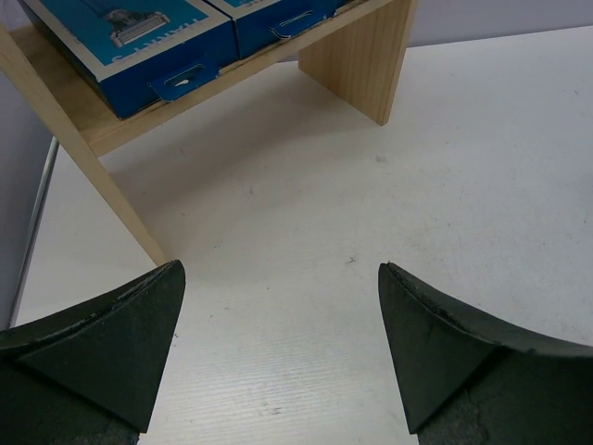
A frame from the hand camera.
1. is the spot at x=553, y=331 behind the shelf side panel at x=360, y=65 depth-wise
nope
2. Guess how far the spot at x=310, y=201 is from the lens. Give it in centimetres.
49.1 cm
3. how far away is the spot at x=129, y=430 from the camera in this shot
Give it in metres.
0.100 m
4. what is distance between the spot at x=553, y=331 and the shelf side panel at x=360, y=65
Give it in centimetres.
41.4 cm
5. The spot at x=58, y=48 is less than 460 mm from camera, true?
yep
